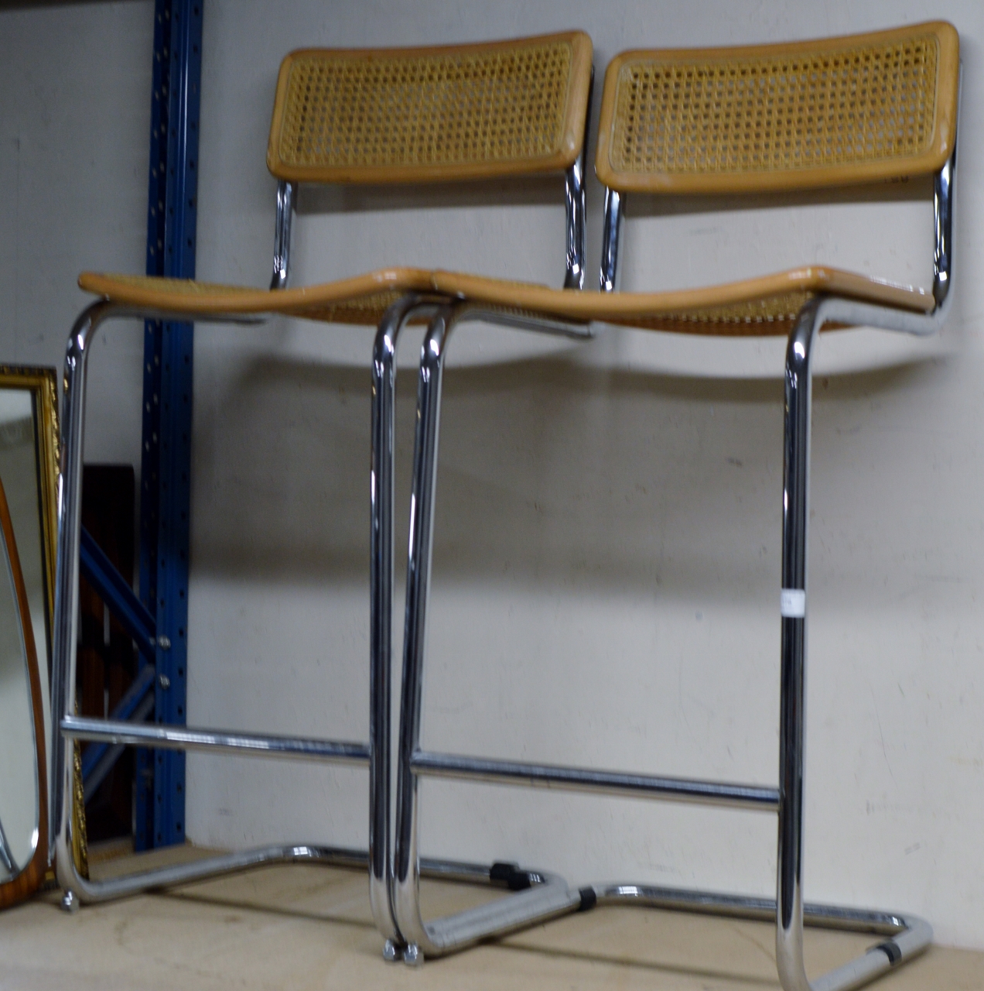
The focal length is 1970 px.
What depth does the camera see the chrome tubular frame located at [654, 786] at?

About 2.08 m from the camera.

The bar stool located at [333, 149] vs the chrome footrest bar located at [594, 780]: is the first one nearer the camera? Answer yes or no.

No

Let me know the depth of the wicker seat panel located at [689, 305].

2.00 m, roughly.

Estimate the camera's range to the chrome leg located at [413, 686].

2.18 m, roughly.

How far is pixel [857, 563] from where the picture was taken?

The camera is 2.40 m from pixel [857, 563].

Measure the chrome footrest bar located at [594, 780] to pixel [944, 10], straight line.

I'd say 1.02 m.

What distance is there between the wicker seat panel located at [689, 305] and the chrome leg located at [413, 686]?

Roughly 0.53 m in a straight line.

I want to know how far pixel [530, 584] is from the camera.

Looks like 2.57 m.

